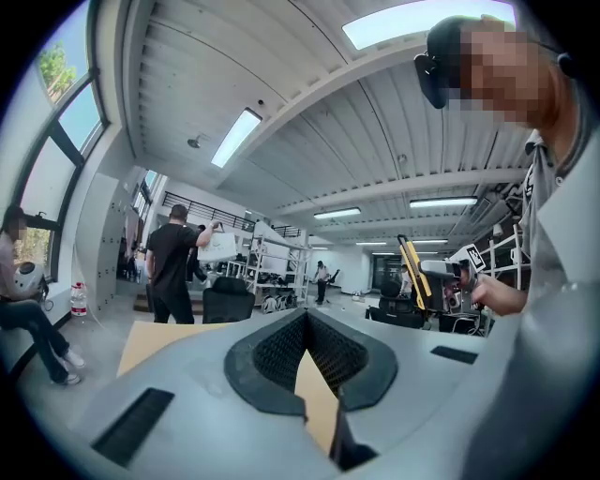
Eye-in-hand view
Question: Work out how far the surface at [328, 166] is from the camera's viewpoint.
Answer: about 1.91 metres

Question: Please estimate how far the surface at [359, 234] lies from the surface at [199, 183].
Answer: about 4.39 metres

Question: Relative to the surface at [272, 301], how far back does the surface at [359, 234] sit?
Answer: about 1.42 metres

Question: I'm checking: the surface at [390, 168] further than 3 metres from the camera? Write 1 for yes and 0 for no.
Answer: 0

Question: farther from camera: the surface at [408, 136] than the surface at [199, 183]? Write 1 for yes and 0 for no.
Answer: 0

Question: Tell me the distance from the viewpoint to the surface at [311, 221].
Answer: about 4.08 metres

